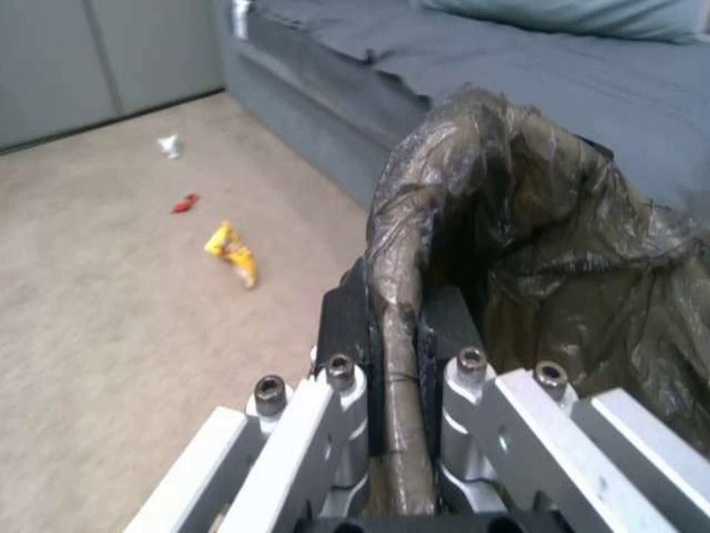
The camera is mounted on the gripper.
Question: Locate the yellow wrapper and estimate the distance from the camera (cm).
Answer: [233, 254], 77.6 centimetres

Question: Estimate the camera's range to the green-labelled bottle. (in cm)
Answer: I can't see the green-labelled bottle here.

